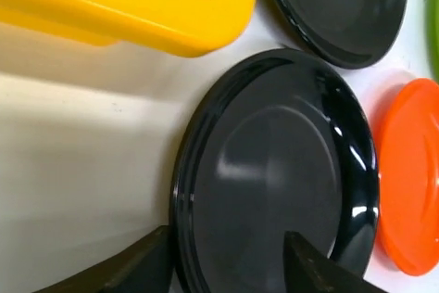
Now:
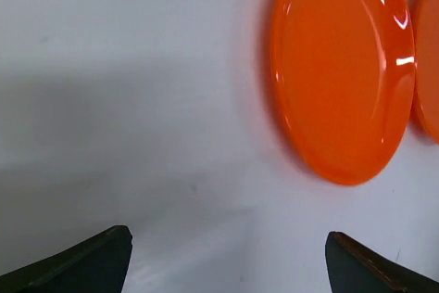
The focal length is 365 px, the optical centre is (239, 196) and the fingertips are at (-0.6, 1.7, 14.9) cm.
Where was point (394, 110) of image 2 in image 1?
out of view
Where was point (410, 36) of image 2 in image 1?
out of view
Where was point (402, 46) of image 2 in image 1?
out of view
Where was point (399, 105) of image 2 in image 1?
out of view
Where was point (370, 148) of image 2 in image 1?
[426, 246]
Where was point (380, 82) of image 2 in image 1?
[435, 194]
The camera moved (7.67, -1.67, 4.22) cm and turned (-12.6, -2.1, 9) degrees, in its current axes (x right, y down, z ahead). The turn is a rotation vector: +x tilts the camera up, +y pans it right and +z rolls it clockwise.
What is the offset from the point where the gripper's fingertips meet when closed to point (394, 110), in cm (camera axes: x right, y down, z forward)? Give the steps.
Match in image 1: out of view, so can't triangulate
Estimated depth: about 27.4 cm
Right of the camera = (x - centre x) * depth / focal length = (394 - 239) * 27.4 / 365 = 11.6 cm
Down from the camera = (y - centre y) * depth / focal length = (110 - 196) * 27.4 / 365 = -6.5 cm
Offset = (right, down, depth) - fingertips = (11.6, -6.5, 27.4) - (-0.6, 1.7, 14.9) = (12.2, -8.2, 12.5) cm
Between the fingers? no
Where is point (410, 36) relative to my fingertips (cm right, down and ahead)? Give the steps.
Match in image 1: out of view, so can't triangulate
Estimated depth: about 26.7 cm
Right of the camera: about 12.7 cm
Down from the camera: about -11.8 cm
Offset = (right, down, depth) - fingertips = (12.7, -11.8, 26.7) - (-0.6, 1.7, 14.9) = (13.3, -13.5, 11.8) cm
Between the fingers? no
